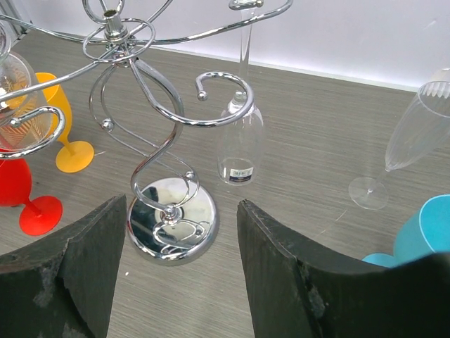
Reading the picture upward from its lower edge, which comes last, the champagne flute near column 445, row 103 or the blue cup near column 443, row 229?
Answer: the champagne flute
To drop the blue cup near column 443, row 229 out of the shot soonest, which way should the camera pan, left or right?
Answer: left
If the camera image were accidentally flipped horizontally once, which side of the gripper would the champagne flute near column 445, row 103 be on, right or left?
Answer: left
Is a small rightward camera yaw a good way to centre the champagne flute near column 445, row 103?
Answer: yes
